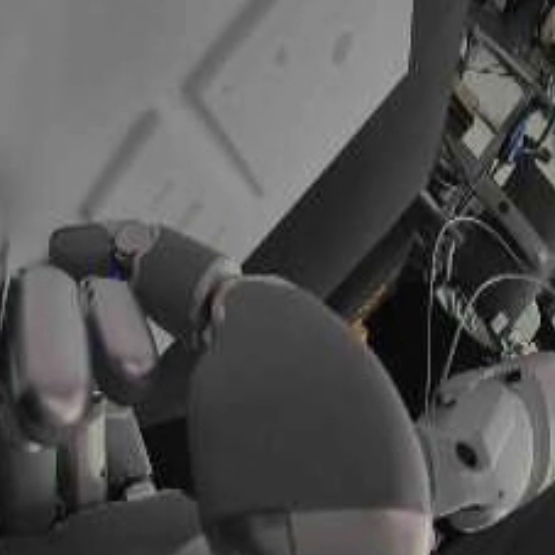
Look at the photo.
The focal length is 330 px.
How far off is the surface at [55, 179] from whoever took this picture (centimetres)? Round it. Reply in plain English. The estimated depth of the surface at [55, 179] from the camera is 11 cm.
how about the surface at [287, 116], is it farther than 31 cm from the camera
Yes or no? no
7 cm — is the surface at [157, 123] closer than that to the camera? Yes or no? no
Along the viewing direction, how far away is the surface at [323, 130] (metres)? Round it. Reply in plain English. In camera coordinates, the surface at [323, 130] has a depth of 0.23 m.
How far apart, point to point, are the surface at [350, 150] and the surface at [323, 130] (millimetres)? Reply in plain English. From the surface at [350, 150] to the surface at [323, 130] it is 70 mm.
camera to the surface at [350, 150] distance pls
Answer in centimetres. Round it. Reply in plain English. From where the picture was taken, the surface at [350, 150] is about 29 cm away.
